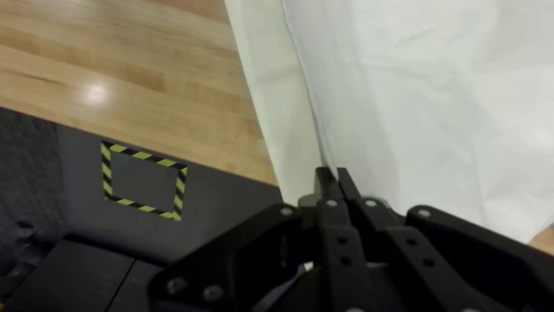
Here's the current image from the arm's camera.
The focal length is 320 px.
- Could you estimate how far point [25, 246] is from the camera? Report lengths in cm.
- 214.5 cm.
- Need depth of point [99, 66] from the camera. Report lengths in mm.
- 387 mm.
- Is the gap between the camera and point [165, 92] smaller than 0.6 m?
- Yes.
